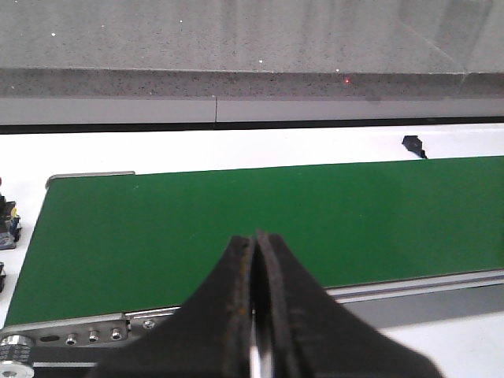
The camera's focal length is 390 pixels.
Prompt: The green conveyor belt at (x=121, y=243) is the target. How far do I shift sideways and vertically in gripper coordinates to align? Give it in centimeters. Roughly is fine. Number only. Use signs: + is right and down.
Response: (-10, 9)

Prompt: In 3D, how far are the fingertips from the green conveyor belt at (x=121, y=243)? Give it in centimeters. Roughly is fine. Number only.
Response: 23

